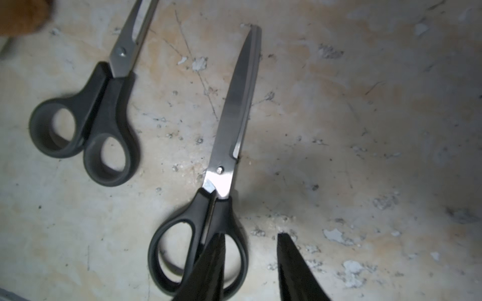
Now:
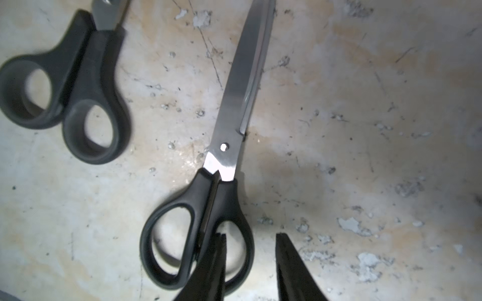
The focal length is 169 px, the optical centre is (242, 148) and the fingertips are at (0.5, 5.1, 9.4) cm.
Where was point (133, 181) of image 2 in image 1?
[142, 200]
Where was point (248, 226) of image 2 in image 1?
[242, 237]
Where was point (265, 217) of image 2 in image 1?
[258, 229]
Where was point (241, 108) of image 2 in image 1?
[234, 135]
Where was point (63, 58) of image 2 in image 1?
[86, 100]
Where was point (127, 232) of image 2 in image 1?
[136, 245]
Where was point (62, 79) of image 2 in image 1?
[84, 117]
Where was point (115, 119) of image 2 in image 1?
[127, 147]
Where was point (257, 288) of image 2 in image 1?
[252, 294]
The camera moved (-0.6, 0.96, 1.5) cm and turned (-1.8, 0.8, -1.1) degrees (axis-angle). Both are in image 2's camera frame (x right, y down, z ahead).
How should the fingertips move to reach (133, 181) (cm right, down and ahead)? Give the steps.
In image 1: (142, 200)
Lens distortion: small, but non-square pixels can throw off triangulation
Depth ≈ 10.0 cm
Right of the camera ≈ -6.5 cm
Down from the camera ≈ 1.8 cm
Offset = (right, down, depth) - fingertips = (-6.5, 1.8, 10.0) - (0.5, 5.1, 9.4) = (-7.0, -3.3, 0.6) cm
Between the fingers? no
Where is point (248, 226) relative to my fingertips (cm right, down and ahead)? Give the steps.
In image 1: (242, 237)
Lens distortion: small
Without the rotation = (242, 237) rotated by (1.8, -0.8, 1.1) degrees = (238, 230)
Disparity in x = 238 - 248 = -10 px
Pixels from centre = 238 - 242 = -4 px
Depth = (focal length × move right - pixels from centre × move ahead) / disparity = (169 × (-0.6) - (-4) × 1.5) / (-10) = (-101.4 - (-6)) / (-10) = -95.4 / (-10) = 9.5 cm
Right of the camera ≈ 0.3 cm
Down from the camera ≈ 4.1 cm
Offset = (right, down, depth) - fingertips = (0.3, 4.1, 9.5) - (0.5, 5.1, 9.4) = (-0.2, -1.0, 0.1) cm
Between the fingers? maybe
